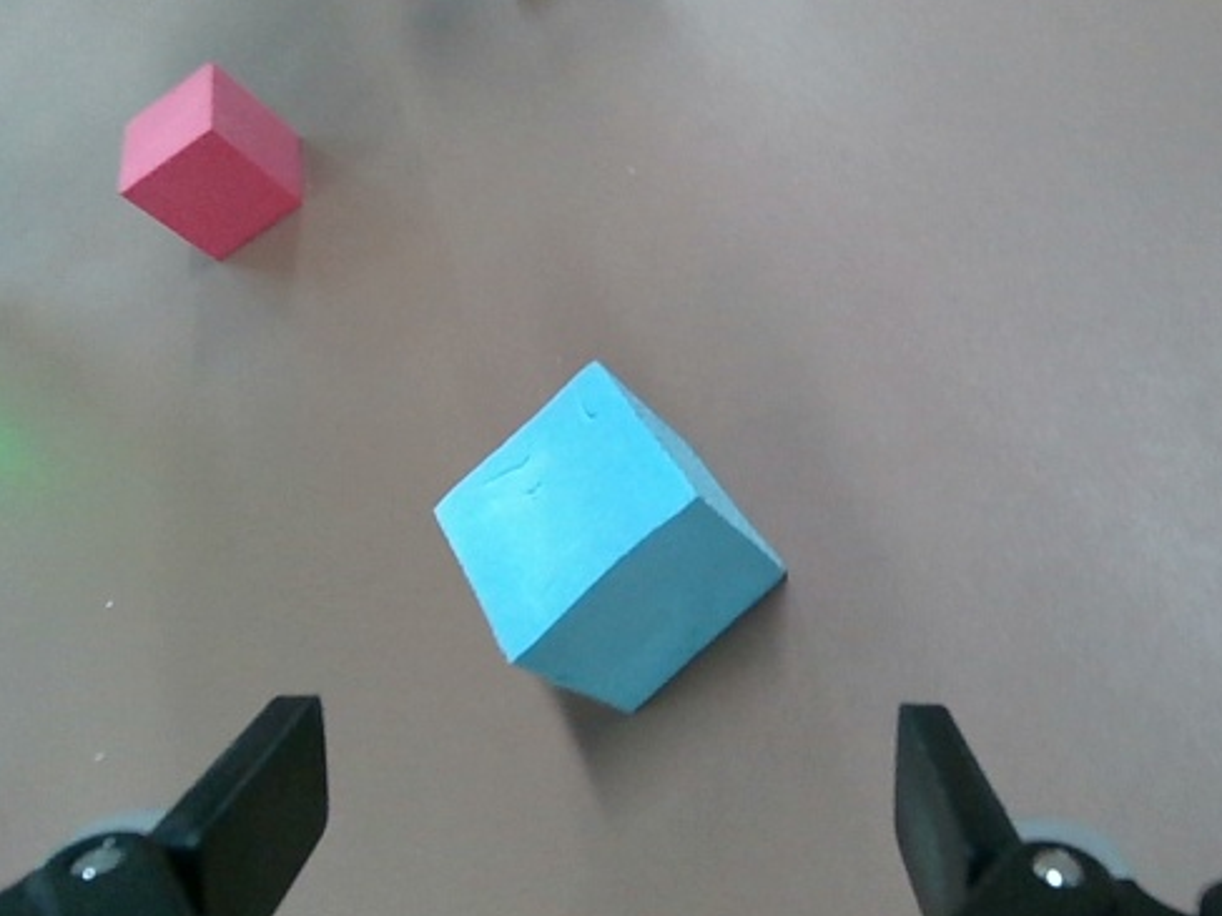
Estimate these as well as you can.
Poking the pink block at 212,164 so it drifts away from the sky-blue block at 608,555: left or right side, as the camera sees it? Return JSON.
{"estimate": "right"}
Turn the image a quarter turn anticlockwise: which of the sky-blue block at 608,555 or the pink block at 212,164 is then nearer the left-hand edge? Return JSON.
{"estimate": "the pink block"}
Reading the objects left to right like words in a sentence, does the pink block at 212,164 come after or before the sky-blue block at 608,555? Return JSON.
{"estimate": "before"}
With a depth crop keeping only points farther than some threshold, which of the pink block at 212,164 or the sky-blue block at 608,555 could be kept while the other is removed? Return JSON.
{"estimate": "the pink block"}
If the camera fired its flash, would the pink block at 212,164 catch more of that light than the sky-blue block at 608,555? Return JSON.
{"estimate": "no"}
